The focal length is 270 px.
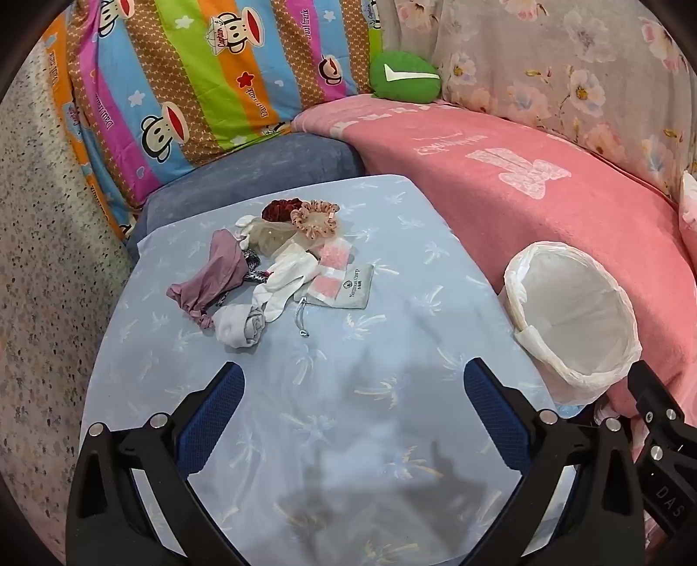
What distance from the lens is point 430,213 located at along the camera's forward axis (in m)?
0.463

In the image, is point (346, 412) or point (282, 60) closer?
point (346, 412)

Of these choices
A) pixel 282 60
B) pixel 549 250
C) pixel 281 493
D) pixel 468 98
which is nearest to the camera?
pixel 281 493

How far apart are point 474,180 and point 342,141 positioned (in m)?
0.520

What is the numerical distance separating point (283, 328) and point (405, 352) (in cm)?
15.2

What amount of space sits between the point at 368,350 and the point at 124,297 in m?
0.513

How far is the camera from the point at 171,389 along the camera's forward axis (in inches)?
10.67

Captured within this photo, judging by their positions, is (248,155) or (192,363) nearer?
(192,363)

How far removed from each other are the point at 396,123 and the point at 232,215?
592 mm

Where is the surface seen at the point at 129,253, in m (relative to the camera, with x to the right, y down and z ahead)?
(-0.855, -0.121, 0.745)

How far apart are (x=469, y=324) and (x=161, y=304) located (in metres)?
0.479

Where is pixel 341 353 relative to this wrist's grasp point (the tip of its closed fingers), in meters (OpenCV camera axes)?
(-0.014, 0.042, 0.164)

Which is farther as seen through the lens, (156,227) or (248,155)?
(248,155)

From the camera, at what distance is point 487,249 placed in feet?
1.692

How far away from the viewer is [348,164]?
82.4 cm

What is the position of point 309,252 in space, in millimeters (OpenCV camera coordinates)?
(-64, -46, 374)

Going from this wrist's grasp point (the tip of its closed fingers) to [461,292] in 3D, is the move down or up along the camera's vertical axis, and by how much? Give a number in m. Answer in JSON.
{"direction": "up", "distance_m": 0.025}

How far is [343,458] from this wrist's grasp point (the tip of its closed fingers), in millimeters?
155

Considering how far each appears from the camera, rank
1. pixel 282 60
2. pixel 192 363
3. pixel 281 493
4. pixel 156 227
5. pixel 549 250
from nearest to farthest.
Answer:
pixel 281 493 → pixel 192 363 → pixel 549 250 → pixel 156 227 → pixel 282 60

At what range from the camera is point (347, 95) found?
1034 millimetres

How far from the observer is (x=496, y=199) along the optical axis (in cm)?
44.9

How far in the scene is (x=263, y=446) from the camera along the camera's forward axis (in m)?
0.225

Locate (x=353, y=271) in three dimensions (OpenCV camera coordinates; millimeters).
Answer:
(-1, -18, 371)

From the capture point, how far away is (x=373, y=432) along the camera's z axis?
0.758 ft

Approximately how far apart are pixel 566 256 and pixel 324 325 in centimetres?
40.9

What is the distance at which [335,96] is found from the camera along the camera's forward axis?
100.5 cm

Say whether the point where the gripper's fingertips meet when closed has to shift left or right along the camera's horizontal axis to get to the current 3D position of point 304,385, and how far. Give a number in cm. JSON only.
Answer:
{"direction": "left", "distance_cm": 5.3}
